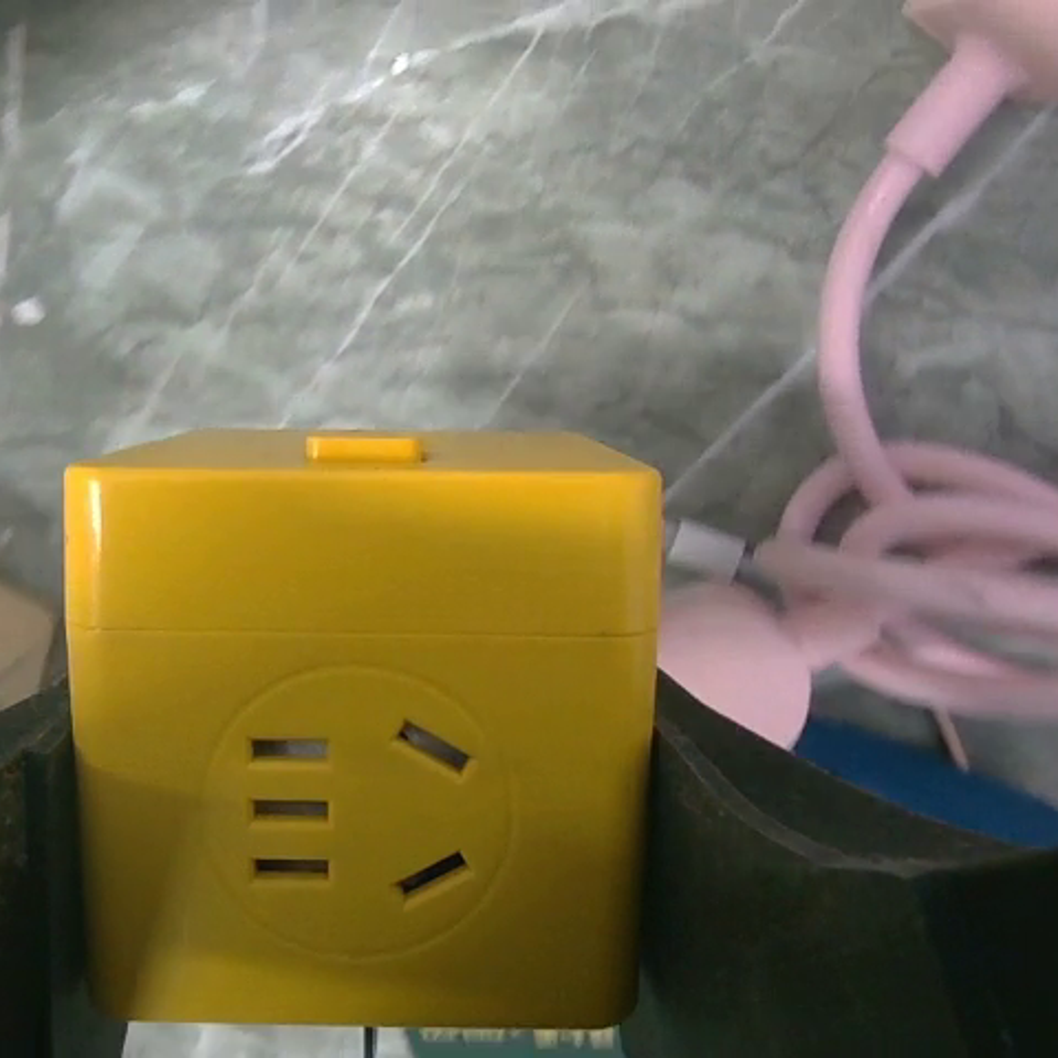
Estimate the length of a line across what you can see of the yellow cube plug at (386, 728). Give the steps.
Real size: about 5.8 cm
Edge pixels: (73, 726), (650, 731)
Size in the image = sqrt((650 - 73)^2 + (731 - 726)^2) = 577 px
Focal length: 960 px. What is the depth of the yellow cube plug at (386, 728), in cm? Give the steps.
Distance = focal length * real size / size in the image = 960 * 5.8 / 577 = 9.6 cm
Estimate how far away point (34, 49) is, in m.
0.205
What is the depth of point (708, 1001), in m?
0.082
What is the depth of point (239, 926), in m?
0.098
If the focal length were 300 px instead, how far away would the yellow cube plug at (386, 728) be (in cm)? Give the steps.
Distance = focal length * real size / size in the image = 300 * 5.8 / 577 = 3.0 cm
